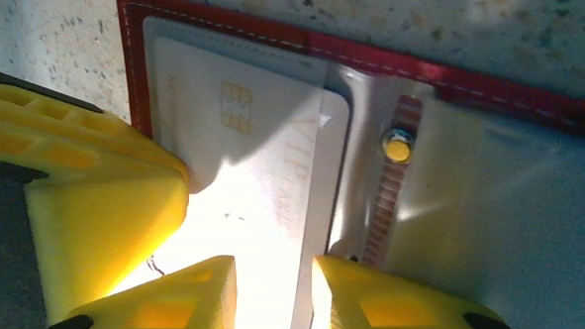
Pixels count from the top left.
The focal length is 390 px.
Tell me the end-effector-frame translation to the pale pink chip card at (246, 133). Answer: Left: 0.3 inches, up: 1.2 inches, forward: 0.5 inches
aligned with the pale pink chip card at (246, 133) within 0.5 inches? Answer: Nope
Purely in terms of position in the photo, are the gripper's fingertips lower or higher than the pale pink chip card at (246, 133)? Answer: Lower
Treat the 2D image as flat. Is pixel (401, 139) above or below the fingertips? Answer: Above
